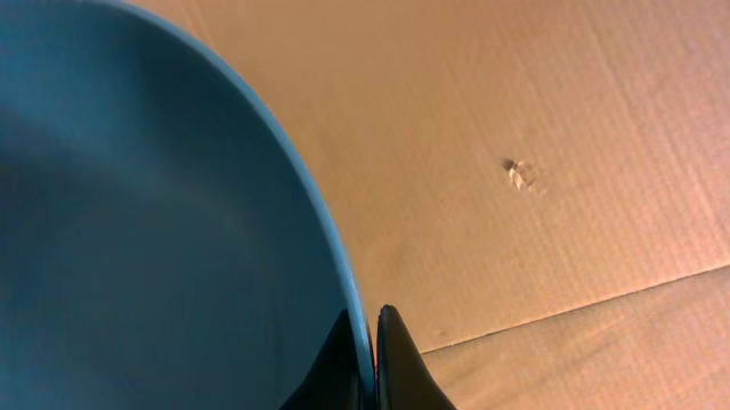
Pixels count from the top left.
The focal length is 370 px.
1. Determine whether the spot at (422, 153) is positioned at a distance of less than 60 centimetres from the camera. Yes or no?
Yes.
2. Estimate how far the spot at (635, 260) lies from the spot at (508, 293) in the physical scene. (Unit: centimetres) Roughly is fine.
9 centimetres.
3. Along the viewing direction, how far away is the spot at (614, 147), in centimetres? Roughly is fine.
25 centimetres.
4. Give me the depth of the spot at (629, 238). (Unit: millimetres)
250 millimetres.
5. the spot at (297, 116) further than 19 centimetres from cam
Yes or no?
Yes.
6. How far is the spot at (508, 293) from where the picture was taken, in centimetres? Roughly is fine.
28 centimetres.
